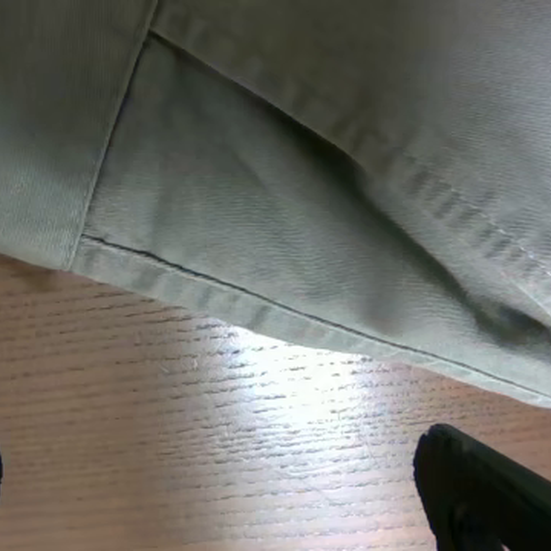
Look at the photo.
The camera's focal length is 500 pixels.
> How much should the claw move across and up or down to aim at the shorts located at 331,182? Write numbers in words.
Three centimetres right / four centimetres up
> if the hand moves 9 centimetres straight ahead, does it still fall short of the shorts located at 331,182
No
